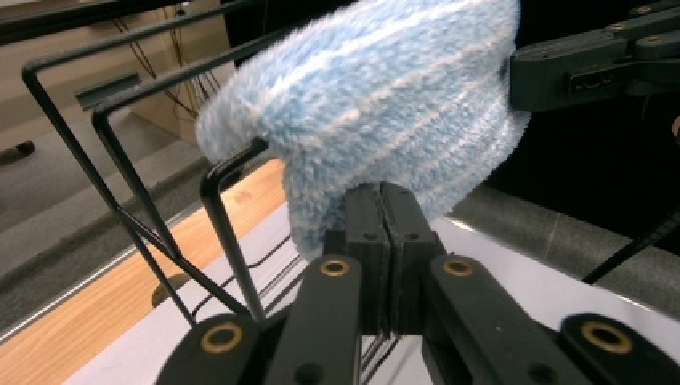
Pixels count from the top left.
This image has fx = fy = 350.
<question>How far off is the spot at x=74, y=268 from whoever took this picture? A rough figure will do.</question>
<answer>1.1 m</answer>
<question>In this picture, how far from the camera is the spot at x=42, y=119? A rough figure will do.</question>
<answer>1.1 m</answer>
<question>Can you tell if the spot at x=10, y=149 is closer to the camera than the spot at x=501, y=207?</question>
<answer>no</answer>
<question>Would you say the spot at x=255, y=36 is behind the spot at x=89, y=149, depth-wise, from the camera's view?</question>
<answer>no</answer>
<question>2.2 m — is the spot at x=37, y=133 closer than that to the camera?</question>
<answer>yes</answer>
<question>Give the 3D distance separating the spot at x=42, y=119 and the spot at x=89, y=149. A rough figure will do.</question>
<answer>0.5 m</answer>
